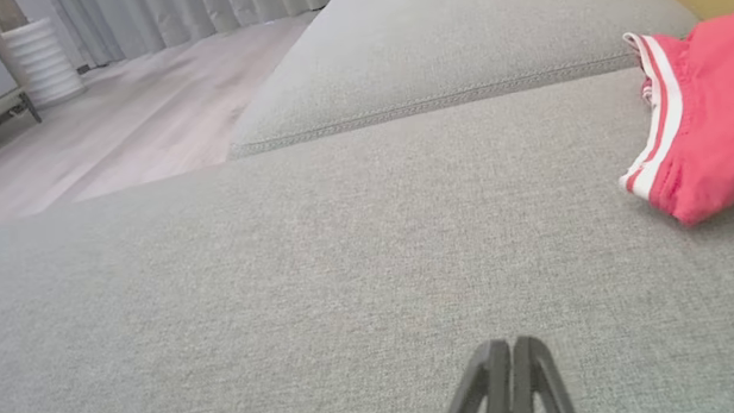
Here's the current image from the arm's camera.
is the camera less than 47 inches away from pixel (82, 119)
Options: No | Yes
No
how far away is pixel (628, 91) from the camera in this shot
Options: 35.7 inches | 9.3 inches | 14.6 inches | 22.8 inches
14.6 inches
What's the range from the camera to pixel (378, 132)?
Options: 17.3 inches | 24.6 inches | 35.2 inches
17.3 inches
